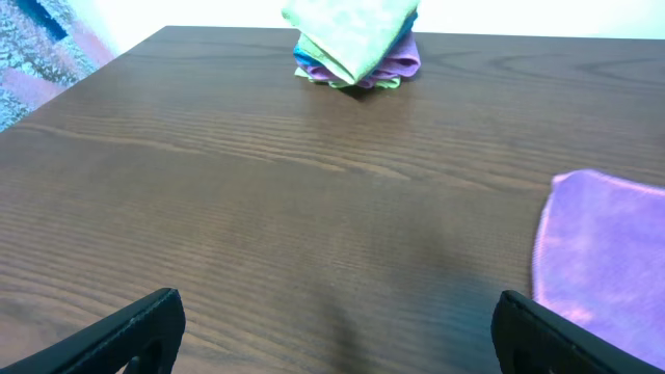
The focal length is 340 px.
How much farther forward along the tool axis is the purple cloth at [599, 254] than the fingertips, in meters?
0.132 meters
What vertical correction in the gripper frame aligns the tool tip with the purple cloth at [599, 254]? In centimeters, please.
down by 8.2 centimeters
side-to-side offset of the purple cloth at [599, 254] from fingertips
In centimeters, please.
right by 19.8 centimeters
